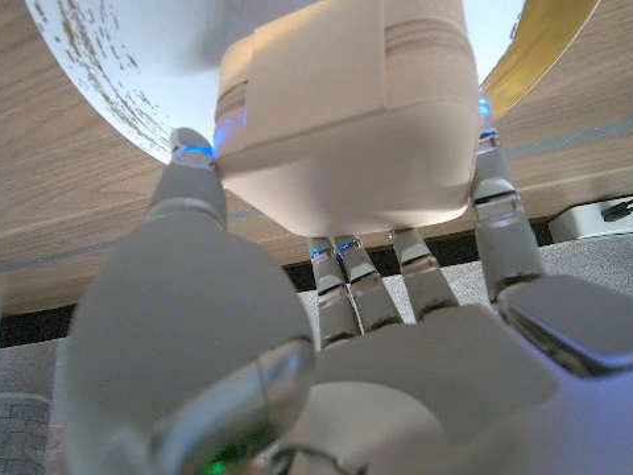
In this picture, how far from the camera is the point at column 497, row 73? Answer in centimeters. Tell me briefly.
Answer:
It's 18.6 cm away.
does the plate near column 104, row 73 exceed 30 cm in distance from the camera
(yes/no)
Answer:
No
